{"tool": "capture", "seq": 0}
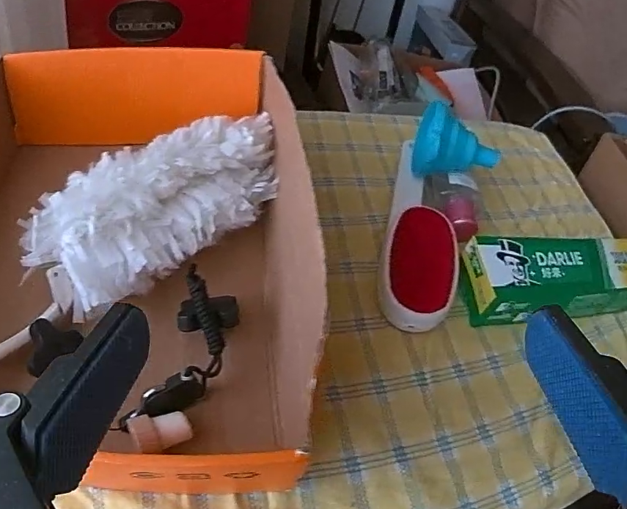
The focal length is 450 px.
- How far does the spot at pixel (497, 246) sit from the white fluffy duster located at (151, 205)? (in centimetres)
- about 24.0 cm
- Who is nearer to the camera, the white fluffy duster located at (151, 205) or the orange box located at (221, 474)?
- the orange box
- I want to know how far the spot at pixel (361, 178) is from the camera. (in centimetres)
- about 39.9 cm
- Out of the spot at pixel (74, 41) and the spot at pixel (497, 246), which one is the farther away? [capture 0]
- the spot at pixel (74, 41)
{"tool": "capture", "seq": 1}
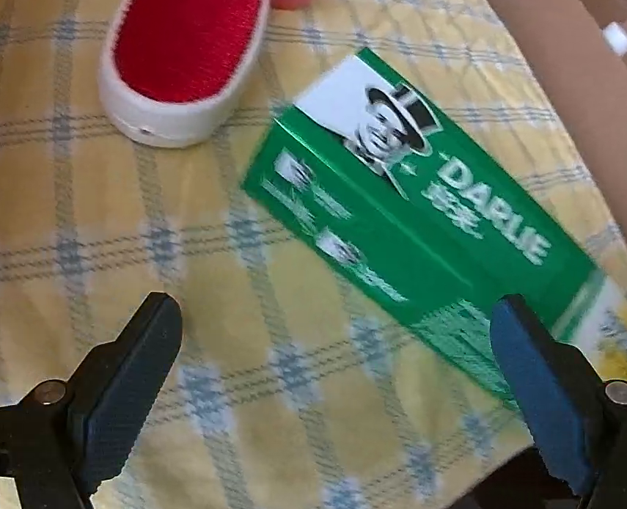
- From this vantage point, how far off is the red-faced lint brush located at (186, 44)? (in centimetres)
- about 13.7 cm
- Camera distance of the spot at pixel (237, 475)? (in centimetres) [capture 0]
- about 16.7 cm
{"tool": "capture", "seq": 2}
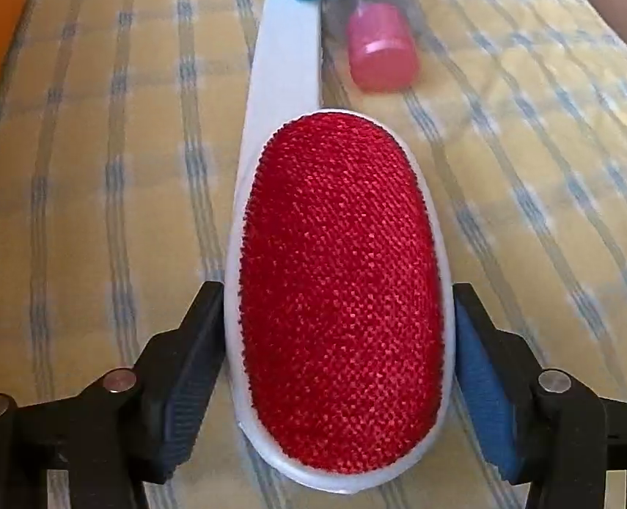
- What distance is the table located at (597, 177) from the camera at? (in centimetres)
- about 16.8 cm
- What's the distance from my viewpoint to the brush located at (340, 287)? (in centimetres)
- about 10.5 cm
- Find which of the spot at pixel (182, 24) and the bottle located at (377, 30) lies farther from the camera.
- the spot at pixel (182, 24)
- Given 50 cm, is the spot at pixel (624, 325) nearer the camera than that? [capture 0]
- yes
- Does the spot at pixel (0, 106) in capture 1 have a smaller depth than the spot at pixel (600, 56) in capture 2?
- yes
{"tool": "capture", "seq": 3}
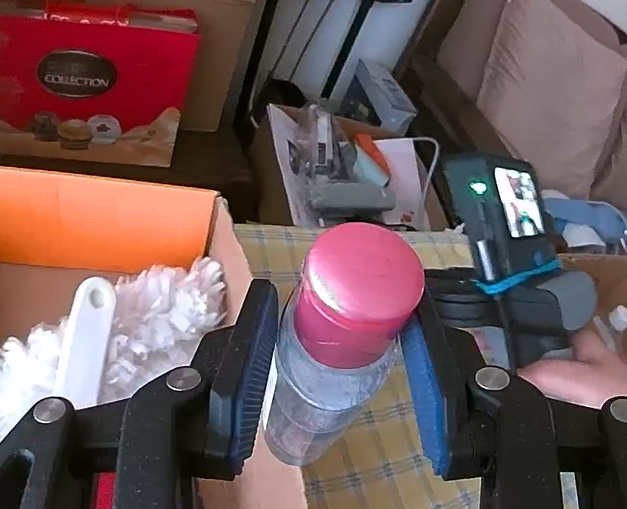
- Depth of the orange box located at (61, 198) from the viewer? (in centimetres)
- about 27.2 cm
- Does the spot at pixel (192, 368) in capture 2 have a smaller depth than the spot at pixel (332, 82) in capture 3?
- yes
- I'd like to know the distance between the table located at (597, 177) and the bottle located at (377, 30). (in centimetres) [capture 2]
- about 11.5 cm
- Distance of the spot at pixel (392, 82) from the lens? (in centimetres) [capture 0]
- about 75.4 cm
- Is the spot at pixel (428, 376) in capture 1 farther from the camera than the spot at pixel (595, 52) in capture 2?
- no
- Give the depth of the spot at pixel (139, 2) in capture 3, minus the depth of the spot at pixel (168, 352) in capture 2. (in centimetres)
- 44.1 cm
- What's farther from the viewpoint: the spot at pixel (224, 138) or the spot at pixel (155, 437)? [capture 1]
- the spot at pixel (224, 138)
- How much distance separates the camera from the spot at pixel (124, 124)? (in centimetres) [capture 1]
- about 13.2 cm
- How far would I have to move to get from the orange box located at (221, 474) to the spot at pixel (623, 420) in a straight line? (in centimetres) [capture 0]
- about 14.4 cm
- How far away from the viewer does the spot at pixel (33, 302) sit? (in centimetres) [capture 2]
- about 12.2 cm
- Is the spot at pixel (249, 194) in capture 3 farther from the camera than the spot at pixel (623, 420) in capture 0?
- yes
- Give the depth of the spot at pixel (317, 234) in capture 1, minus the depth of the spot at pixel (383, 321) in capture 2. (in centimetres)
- 4.7 cm
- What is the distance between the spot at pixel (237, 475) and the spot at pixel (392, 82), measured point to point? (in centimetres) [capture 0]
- about 72.8 cm
